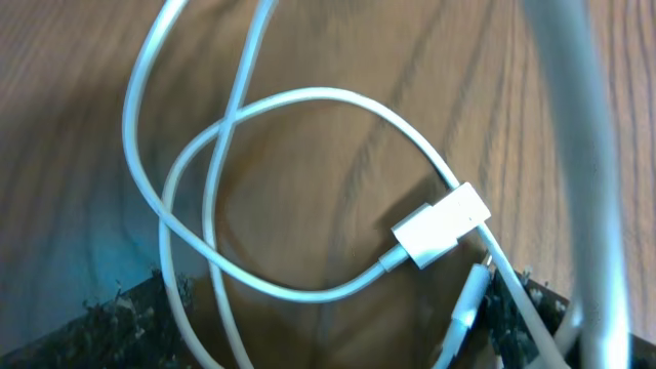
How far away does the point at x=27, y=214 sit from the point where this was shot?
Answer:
11.2 cm
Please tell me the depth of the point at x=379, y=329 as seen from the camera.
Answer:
9.9 cm
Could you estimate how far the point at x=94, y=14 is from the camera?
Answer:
13.8 cm
